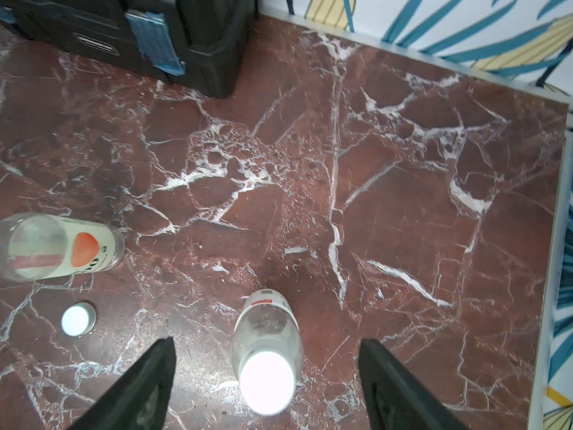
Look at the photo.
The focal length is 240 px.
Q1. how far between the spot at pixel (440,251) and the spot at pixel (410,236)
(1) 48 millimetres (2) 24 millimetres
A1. (1)

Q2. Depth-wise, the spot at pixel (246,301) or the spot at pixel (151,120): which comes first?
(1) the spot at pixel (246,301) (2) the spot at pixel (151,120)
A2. (1)

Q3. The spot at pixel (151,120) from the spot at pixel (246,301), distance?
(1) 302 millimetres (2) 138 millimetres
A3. (1)

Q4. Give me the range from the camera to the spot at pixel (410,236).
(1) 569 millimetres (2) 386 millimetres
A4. (2)

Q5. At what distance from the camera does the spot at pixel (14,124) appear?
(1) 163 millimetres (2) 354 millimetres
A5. (2)

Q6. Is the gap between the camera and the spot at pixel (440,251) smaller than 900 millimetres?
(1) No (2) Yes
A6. (2)

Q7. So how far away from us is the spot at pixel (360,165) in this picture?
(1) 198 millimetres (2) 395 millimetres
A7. (2)

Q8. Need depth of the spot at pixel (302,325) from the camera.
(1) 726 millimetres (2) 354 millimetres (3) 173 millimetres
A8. (2)

